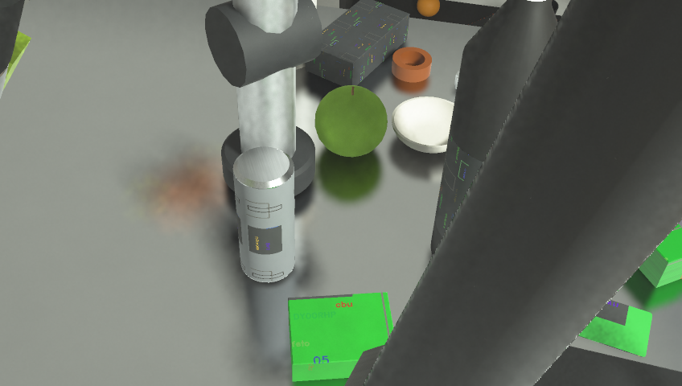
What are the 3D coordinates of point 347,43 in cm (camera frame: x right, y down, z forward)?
(0.8, -18.5, 99.5)

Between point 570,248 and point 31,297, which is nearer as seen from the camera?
point 570,248

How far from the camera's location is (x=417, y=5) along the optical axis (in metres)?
2.317

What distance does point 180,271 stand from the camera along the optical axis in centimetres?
78.2

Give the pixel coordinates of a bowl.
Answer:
(424, 123)

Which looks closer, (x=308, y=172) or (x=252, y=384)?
(x=252, y=384)

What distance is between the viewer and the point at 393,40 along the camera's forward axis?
1039 millimetres

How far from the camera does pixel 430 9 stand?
90.18 inches

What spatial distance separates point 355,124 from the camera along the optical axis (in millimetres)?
854

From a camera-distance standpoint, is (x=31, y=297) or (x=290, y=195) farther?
(x=31, y=297)

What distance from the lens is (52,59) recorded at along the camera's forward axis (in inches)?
40.13

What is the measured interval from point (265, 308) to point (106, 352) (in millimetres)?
147

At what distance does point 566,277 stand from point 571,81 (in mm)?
78

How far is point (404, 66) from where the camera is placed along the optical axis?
3.285 ft

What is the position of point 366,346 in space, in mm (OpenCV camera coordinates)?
(22, 132, 695)

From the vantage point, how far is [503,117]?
0.639 meters

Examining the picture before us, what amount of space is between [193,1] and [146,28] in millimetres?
89

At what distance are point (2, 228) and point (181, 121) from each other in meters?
0.235
